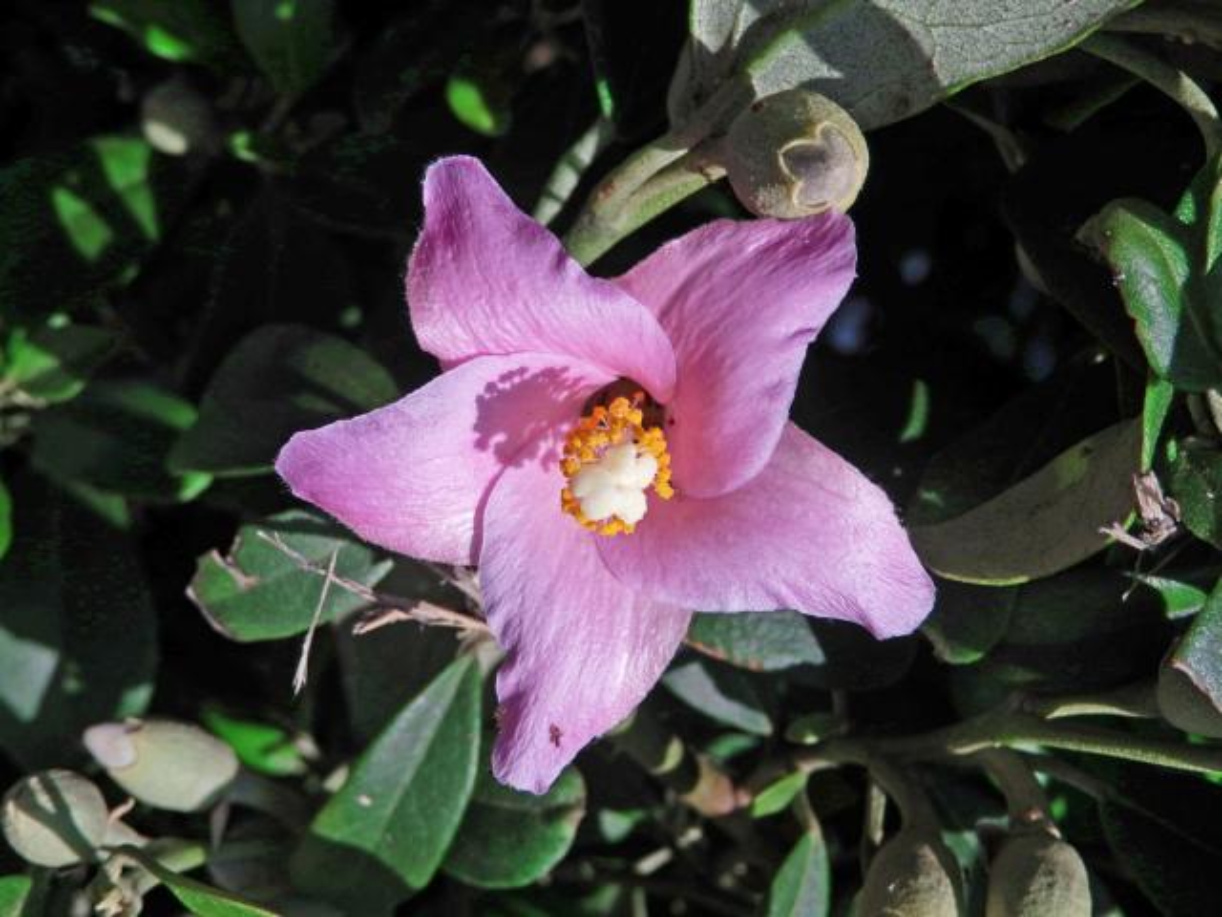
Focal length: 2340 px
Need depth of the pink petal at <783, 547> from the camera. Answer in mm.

219 mm

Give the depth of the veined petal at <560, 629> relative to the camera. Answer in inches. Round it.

9 in

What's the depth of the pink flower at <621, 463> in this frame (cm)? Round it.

23 cm

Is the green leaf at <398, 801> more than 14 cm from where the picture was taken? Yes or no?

yes

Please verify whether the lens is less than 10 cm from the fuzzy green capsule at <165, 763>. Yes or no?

no

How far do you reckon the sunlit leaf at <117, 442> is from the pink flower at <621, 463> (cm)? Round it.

7 cm

